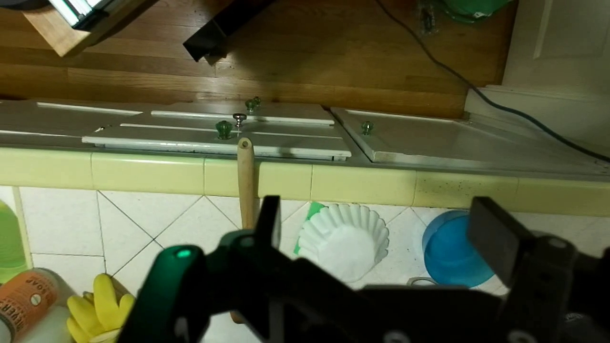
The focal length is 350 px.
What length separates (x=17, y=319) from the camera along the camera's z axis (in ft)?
1.472

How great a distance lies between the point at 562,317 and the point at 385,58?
1.298 m

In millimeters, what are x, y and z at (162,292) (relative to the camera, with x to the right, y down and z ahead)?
(-38, 31, 91)

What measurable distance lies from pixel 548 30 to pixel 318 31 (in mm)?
729

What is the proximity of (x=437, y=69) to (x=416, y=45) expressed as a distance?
0.120 metres

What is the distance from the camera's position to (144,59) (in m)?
1.257

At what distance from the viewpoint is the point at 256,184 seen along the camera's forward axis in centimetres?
49.5

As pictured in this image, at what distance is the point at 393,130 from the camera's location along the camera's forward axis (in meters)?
0.876

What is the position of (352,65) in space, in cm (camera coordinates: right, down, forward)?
(16.1, -39.0, 127.7)

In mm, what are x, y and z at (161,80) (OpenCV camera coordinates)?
(-535, -336, 1278)

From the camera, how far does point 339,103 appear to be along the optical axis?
1309 mm

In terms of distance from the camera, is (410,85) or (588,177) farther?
(410,85)

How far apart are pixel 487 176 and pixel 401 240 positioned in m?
0.158

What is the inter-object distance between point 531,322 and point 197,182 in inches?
18.34

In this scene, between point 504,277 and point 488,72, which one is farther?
point 488,72

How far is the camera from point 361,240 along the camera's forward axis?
0.511m

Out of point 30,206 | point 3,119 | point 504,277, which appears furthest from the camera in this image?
point 3,119

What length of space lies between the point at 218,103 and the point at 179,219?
2.487 ft

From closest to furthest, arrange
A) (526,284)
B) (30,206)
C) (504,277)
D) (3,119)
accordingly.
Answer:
(526,284)
(504,277)
(30,206)
(3,119)

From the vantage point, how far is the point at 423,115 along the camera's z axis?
1332 millimetres

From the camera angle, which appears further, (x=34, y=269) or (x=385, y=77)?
(x=385, y=77)

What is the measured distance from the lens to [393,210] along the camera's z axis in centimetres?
52.5

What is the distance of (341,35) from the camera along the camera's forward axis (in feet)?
4.098
